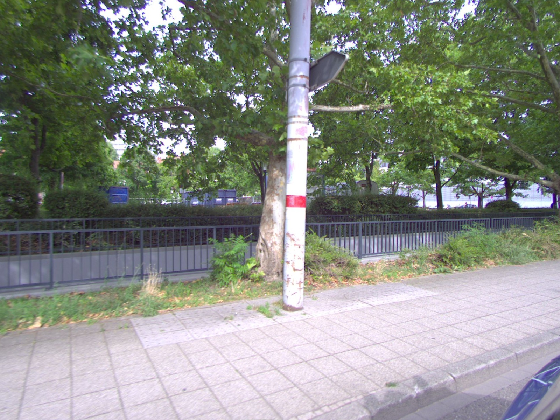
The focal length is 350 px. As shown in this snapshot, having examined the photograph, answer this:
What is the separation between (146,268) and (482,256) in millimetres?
8767

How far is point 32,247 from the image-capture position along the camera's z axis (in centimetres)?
951

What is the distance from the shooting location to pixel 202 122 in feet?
20.1

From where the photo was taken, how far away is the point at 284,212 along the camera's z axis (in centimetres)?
1408

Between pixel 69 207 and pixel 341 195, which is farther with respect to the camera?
pixel 341 195

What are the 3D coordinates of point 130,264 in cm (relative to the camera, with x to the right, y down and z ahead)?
(-431, 150, 980)

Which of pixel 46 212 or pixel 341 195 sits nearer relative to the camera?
pixel 46 212

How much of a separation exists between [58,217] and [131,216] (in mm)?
2004

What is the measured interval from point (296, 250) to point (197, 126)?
279cm

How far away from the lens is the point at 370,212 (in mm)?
15104

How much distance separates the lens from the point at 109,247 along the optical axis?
1002 cm

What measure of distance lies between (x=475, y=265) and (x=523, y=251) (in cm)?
204

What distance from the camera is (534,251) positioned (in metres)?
9.24

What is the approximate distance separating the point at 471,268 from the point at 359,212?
26.6 feet

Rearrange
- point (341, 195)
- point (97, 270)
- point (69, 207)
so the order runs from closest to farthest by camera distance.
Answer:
point (97, 270)
point (69, 207)
point (341, 195)

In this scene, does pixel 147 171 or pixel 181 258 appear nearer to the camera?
pixel 181 258

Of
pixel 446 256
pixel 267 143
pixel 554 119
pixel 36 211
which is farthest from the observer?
pixel 554 119

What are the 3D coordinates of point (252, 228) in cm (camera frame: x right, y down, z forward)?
(-57, 35, 706)

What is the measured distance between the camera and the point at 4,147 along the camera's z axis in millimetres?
14073

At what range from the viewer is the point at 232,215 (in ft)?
41.8

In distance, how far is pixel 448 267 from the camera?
286 inches

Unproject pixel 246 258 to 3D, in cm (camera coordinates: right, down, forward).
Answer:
(-67, 93, 697)

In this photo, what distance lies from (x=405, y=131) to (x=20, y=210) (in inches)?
521
